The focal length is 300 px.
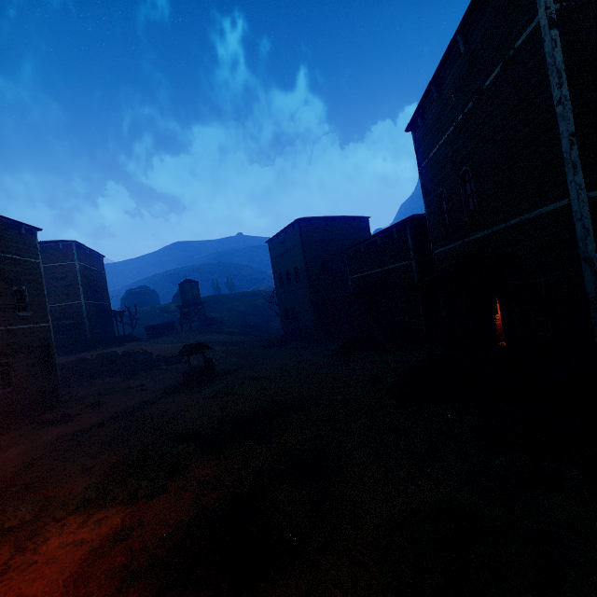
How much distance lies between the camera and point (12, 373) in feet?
51.0

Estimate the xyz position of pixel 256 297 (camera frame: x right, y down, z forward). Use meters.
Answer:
(-8.49, -0.29, 61.03)

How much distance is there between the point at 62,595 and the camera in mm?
4664

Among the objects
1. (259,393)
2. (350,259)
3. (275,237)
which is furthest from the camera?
(275,237)

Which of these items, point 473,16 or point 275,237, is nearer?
point 473,16

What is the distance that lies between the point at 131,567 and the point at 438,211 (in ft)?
47.4

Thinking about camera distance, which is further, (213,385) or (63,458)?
(213,385)

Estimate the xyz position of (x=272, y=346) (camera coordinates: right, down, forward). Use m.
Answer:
(-2.37, 4.44, 27.58)

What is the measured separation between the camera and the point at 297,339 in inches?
1208

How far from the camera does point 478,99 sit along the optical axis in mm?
8977

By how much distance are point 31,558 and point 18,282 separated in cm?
1676

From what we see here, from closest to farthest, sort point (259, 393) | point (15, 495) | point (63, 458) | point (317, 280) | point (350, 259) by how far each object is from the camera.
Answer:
point (15, 495)
point (63, 458)
point (259, 393)
point (350, 259)
point (317, 280)

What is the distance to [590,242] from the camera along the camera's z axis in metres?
6.21

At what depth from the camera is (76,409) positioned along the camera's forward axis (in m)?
16.0

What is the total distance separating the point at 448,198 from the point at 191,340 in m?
28.9

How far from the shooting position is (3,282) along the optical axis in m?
16.0

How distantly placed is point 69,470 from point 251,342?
72.4 feet

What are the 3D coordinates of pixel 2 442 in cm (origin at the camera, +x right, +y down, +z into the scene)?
(-1239, 603, 1249)

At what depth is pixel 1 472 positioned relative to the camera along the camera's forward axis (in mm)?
9688

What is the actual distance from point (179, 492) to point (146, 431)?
519 centimetres

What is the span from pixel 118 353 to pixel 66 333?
645cm

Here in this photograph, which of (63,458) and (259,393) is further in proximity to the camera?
(259,393)

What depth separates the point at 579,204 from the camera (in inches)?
245
